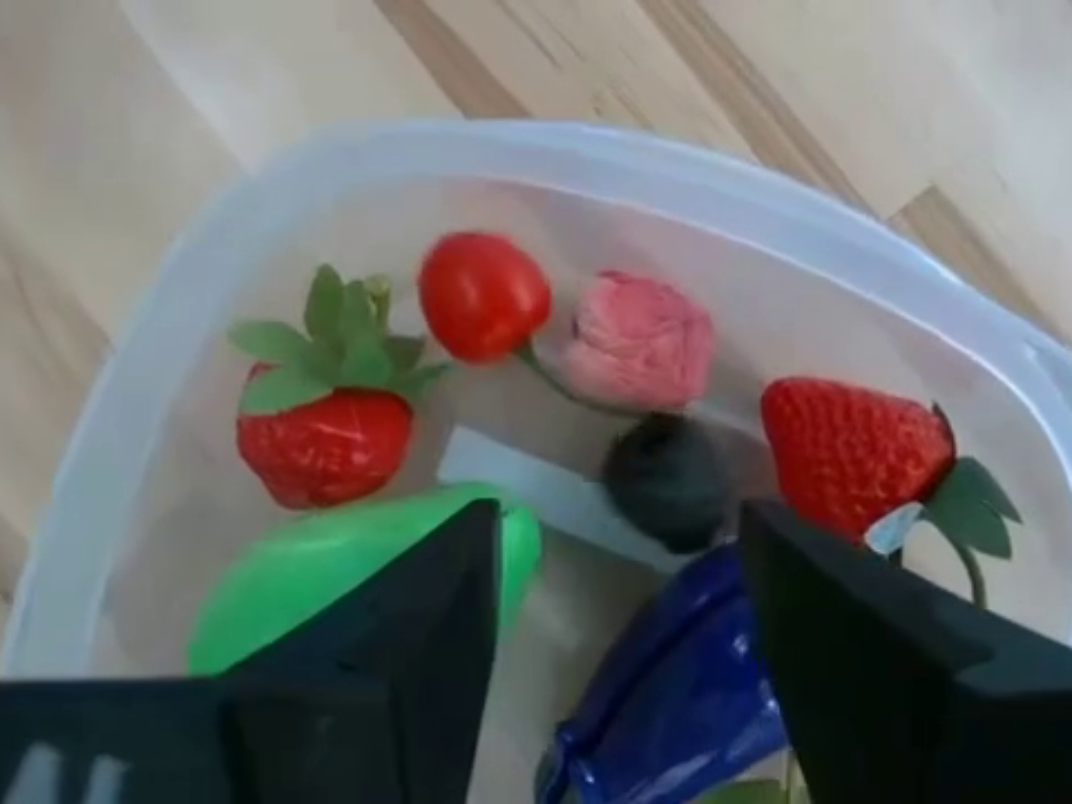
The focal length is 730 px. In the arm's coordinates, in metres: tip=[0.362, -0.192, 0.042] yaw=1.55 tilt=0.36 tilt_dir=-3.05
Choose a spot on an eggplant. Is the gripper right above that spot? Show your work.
Eggplant: pixel (664, 668)
Spot straight below the gripper: (620, 499)
Offset right in the picture ~ 0.008 m
Offset up in the picture ~ -0.028 m
Picture right, in the arm's axes = (cos(yaw), sin(yaw)) = (cos(1.55), sin(1.55)) = (0.021, 1.000)
Picture up, in the arm's axes = (-sin(yaw), cos(yaw)) = (-1.000, 0.021)
Move = offset right * picture right + offset up * picture up = 0.008 * (0.021, 1.000) + (-0.028) * (-1.000, 0.021) = (0.028, 0.007) m
New position = tip + move = (0.362, -0.192) + (0.028, 0.007) = (0.390, -0.185) m
Length of the move = sqrt(0.028**2 + 0.007**2) = 0.029 m
Lined up (within 0.02 m)? 0.029 >= 0.02, so no
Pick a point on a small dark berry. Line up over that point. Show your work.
Small dark berry: pixel (666, 483)
Spot straight below the gripper: (620, 499)
Offset right in the picture ~ 0.009 m
Offset up in the picture ~ 0.003 m
Picture right, in the arm's axes = (cos(yaw), sin(yaw)) = (cos(1.55), sin(1.55)) = (0.021, 1.000)
Picture up, in the arm's axes = (-sin(yaw), cos(yaw)) = (-1.000, 0.021)
Move = offset right * picture right + offset up * picture up = 0.009 * (0.021, 1.000) + 0.003 * (-1.000, 0.021) = (-0.003, 0.009) m
New position = tip + move = (0.362, -0.192) + (-0.003, 0.009) = (0.359, -0.183) m
Length of the move = sqrt((-0.003)**2 + 0.009**2) = 0.009 m
Lined up before the move (within 0.02 m)? 0.009 < 0.02, so yes
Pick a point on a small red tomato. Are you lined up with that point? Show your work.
Small red tomato: pixel (483, 291)
Spot straight below the gripper: (620, 499)
Offset right in the picture ~ -0.025 m
Offset up in the picture ~ 0.038 m
Picture right, in the arm's axes = (cos(yaw), sin(yaw)) = (cos(1.55), sin(1.55)) = (0.021, 1.000)
Picture up, in the arm's axes = (-sin(yaw), cos(yaw)) = (-1.000, 0.021)
Move = offset right * picture right + offset up * picture up = -0.025 * (0.021, 1.000) + 0.038 * (-1.000, 0.021) = (-0.039, -0.024) m
New position = tip + move = (0.362, -0.192) + (-0.039, -0.024) = (0.323, -0.216) m
Length of the move = sqrt((-0.039)**2 + (-0.024)**2) = 0.046 m
Lined up (within 0.02 m)? 0.046 >= 0.02, so no
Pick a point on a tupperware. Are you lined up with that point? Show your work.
Tupperware: pixel (1041, 425)
Spot straight below the gripper: (620, 499)
Offset right in the picture ~ 0.088 m
Offset up in the picture ~ 0.015 m
Picture right, in the arm's axes = (cos(yaw), sin(yaw)) = (cos(1.55), sin(1.55)) = (0.021, 1.000)
Picture up, in the arm's axes = (-sin(yaw), cos(yaw)) = (-1.000, 0.021)
Move = offset right * picture right + offset up * picture up = 0.088 * (0.021, 1.000) + 0.015 * (-1.000, 0.021) = (-0.013, 0.088) m
New position = tip + move = (0.362, -0.192) + (-0.013, 0.088) = (0.349, -0.104) m
Length of the move = sqrt((-0.013)**2 + 0.088**2) = 0.089 m
Lined up (within 0.02 m)? 0.089 >= 0.02, so no
